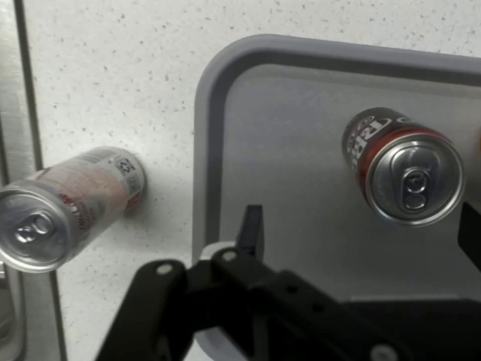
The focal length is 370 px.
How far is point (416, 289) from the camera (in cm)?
34.1
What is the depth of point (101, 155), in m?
0.277
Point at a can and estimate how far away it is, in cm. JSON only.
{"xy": [402, 157], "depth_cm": 19.9}
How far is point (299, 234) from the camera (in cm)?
32.6
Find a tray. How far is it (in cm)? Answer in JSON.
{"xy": [286, 85], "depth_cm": 29.0}
